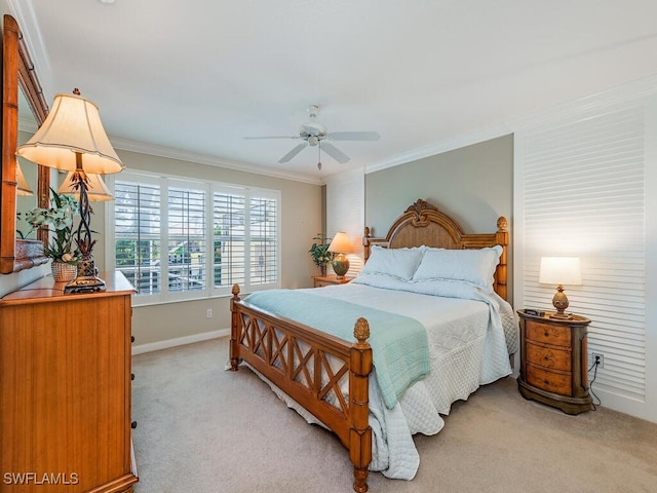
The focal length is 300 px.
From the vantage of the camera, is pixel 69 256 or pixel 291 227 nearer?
pixel 69 256

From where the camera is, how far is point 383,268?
3.80 metres

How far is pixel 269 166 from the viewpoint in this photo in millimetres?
4836

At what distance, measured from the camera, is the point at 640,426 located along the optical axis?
227 centimetres

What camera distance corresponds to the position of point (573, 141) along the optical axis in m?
2.76

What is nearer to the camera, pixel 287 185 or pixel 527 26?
pixel 527 26

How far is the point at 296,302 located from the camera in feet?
8.84

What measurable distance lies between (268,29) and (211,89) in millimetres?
910

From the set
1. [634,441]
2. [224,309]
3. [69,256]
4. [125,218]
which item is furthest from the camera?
[224,309]

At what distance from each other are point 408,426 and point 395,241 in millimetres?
2774

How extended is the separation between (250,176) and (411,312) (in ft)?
11.3

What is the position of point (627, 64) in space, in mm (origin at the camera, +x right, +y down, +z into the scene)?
(2155, -1312, 2195)

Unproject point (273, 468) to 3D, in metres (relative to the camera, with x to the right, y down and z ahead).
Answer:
(-0.33, 1.33, 1.83)

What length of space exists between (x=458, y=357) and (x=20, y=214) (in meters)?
2.88

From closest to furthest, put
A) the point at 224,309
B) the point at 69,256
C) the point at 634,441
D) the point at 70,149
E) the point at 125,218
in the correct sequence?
the point at 70,149 < the point at 69,256 < the point at 634,441 < the point at 125,218 < the point at 224,309

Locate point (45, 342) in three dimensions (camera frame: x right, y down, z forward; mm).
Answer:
(-1218, 413, 1312)

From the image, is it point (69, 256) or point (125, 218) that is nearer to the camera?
point (69, 256)

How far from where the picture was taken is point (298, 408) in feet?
7.67

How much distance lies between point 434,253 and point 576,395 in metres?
1.68

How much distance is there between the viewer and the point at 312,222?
5.59 meters

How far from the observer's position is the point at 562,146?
9.26 feet

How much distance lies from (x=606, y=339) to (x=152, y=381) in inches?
163

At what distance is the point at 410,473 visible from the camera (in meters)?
1.71
